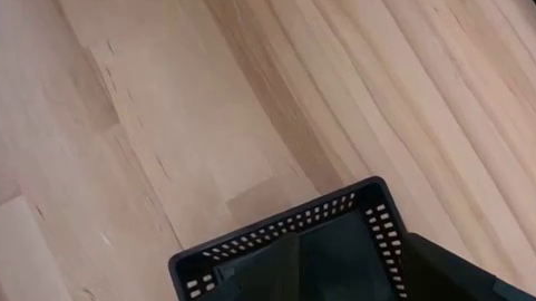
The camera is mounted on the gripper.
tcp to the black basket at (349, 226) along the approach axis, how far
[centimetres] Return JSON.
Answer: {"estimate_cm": 16.9}
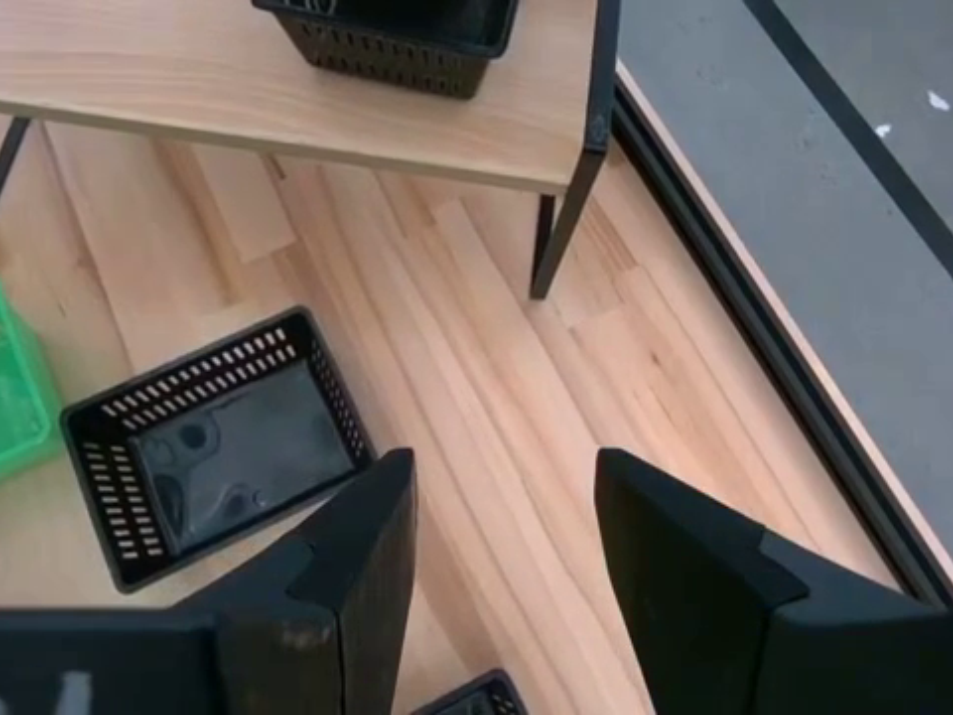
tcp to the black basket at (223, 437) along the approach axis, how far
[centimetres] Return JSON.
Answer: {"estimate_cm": 27.8}
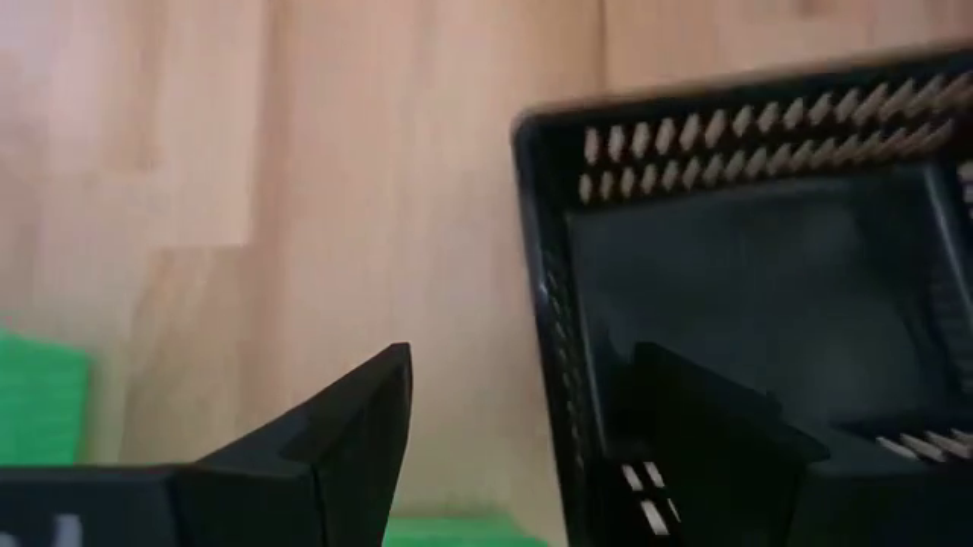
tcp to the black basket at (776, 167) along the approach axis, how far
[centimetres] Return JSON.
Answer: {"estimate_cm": 6.8}
